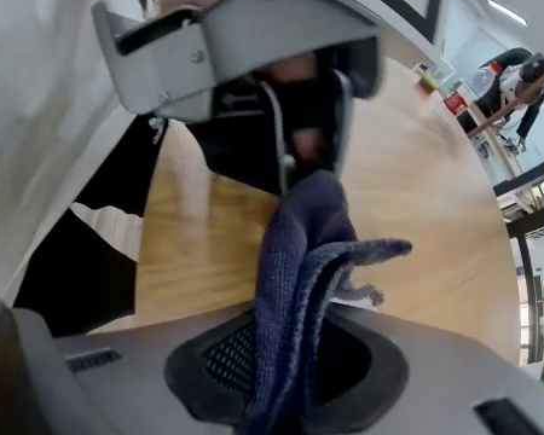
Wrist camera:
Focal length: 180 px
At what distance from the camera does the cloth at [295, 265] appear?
3.1 inches
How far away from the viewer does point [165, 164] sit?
5.9 inches
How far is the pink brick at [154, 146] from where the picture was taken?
I don't see any pink brick in this image.
